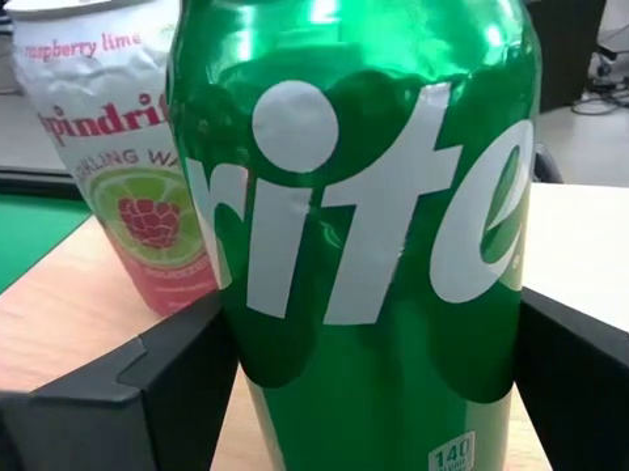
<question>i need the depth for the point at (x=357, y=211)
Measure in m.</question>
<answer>0.061</answer>
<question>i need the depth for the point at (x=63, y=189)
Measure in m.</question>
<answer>0.360</answer>
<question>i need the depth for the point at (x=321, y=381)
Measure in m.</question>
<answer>0.074</answer>
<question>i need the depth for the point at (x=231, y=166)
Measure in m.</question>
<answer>0.063</answer>
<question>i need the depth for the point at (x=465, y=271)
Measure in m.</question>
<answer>0.066</answer>
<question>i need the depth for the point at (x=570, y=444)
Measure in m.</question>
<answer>0.075</answer>
